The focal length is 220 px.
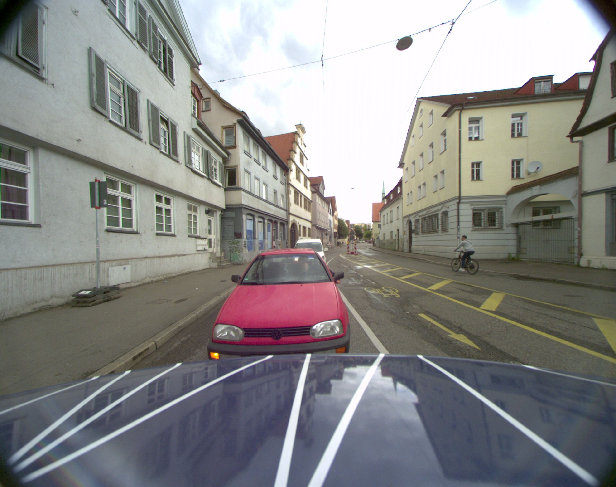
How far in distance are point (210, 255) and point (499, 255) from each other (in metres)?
19.2

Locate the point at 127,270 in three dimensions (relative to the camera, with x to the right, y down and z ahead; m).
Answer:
(-5.63, 0.74, 6.68)

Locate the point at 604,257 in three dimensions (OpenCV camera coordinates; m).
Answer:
(13.25, 0.51, 9.70)

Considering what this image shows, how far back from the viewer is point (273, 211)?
1993cm

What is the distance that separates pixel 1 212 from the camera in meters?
4.37

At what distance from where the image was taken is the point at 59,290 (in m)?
4.90

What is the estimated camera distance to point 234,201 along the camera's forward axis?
1417cm

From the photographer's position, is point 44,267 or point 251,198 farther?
point 251,198

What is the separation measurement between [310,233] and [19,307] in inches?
1205

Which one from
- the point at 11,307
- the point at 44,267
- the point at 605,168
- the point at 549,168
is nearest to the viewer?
the point at 11,307

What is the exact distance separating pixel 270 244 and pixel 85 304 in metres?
15.0

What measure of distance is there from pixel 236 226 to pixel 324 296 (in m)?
12.4

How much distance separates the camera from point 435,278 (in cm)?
949

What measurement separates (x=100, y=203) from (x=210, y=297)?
3463mm

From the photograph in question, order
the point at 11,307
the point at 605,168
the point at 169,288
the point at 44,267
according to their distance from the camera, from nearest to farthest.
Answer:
the point at 11,307 < the point at 44,267 < the point at 169,288 < the point at 605,168

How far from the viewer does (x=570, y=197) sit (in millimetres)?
11143

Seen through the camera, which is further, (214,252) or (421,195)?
(421,195)

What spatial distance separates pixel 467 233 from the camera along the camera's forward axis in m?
15.5

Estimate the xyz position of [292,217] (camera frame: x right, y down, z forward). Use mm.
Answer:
(-1962, -3277, 24979)

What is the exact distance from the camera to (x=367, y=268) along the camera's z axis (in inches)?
521

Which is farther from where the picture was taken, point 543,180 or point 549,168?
point 549,168

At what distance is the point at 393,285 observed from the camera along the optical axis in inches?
316

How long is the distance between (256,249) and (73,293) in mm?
11120
